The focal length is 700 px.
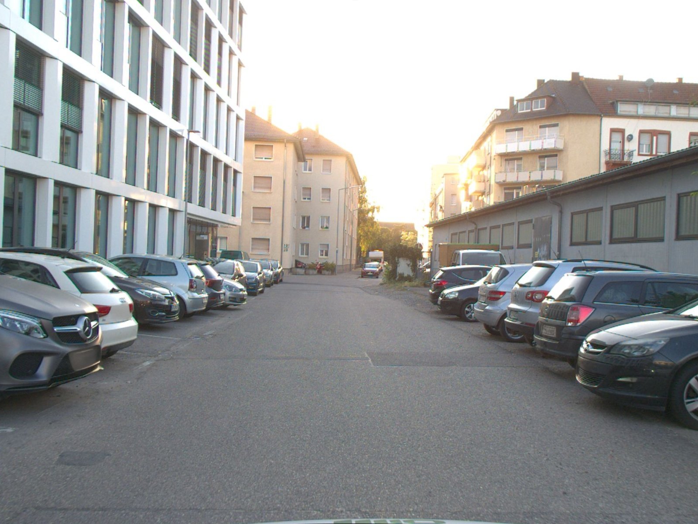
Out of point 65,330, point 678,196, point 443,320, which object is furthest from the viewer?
point 443,320

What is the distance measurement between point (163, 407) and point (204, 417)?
0.69 metres

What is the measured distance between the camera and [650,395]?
6.88 metres

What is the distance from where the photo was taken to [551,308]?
10.0 m

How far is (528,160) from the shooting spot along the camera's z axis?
2739 inches

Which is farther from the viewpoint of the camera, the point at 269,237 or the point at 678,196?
the point at 269,237

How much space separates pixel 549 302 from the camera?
10056mm

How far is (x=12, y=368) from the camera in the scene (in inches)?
253

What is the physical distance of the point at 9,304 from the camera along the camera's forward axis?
6617 mm

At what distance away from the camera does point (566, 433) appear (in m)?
6.43

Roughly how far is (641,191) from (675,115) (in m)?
55.3

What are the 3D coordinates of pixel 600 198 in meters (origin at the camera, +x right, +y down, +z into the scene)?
(7.35, -1.78, 20.54)

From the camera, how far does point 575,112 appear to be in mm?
65838

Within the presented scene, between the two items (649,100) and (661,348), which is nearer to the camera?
(661,348)

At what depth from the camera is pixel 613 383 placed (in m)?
7.15

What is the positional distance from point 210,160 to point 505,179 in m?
38.6

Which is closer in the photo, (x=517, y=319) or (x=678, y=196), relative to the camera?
(x=517, y=319)

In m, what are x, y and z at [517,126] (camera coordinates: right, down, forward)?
(16.93, -12.93, 70.64)

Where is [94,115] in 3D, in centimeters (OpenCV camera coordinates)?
(-856, -468, 2369)

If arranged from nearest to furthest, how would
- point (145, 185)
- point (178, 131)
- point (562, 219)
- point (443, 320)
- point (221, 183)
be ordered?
point (443, 320), point (562, 219), point (145, 185), point (178, 131), point (221, 183)

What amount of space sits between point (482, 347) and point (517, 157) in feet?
199

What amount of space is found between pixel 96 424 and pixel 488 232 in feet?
92.7

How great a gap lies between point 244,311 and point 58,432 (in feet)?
48.7
